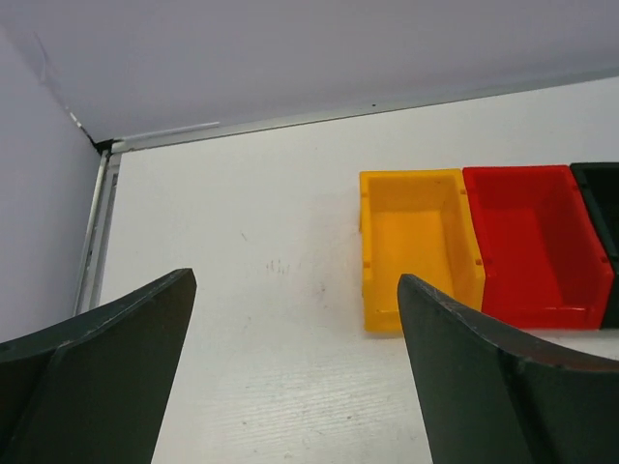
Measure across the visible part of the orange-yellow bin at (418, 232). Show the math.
True size ≈ 11.9 cm
Edges: (363, 252), (478, 247)
Size in the image = √((478 - 363)² + (252 - 247)²) = 115 px
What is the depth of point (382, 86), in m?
0.61
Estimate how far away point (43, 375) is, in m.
0.07
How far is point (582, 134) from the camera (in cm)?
55.2
